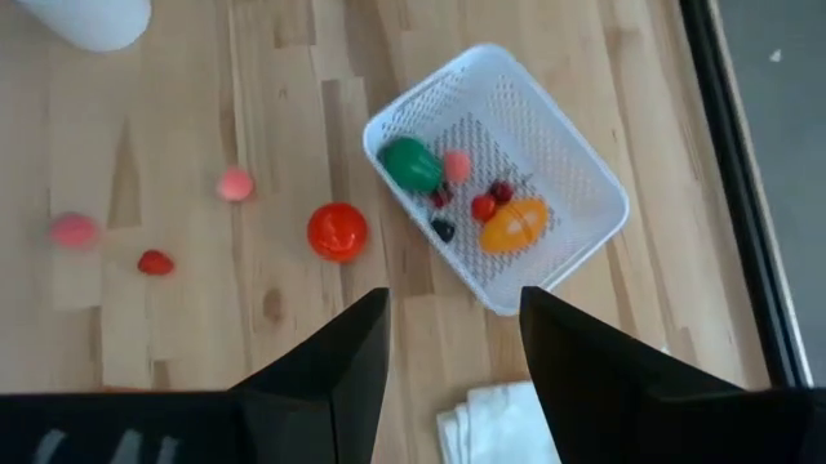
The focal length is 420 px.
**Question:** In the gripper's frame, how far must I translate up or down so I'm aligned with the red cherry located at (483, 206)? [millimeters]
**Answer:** 61mm down

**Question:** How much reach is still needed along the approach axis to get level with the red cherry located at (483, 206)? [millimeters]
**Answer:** 285mm

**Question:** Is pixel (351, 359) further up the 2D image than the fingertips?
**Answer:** no

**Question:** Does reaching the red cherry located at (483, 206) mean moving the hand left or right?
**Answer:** right

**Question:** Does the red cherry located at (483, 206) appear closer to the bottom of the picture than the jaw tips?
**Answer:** no

